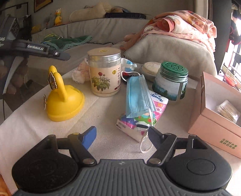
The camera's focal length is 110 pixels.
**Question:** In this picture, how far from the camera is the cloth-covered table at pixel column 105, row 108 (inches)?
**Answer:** Close to 9.3 in.

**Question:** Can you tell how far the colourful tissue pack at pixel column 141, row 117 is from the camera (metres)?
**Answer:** It's about 0.178 m away.

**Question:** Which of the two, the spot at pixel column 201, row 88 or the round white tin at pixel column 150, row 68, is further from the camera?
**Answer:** I'd go with the round white tin at pixel column 150, row 68.

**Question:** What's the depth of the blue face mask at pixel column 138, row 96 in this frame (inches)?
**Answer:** The depth is 8.3 in.

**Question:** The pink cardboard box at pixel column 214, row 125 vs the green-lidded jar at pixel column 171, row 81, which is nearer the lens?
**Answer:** That's the pink cardboard box.

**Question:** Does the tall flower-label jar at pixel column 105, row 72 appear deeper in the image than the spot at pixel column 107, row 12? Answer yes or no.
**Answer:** no

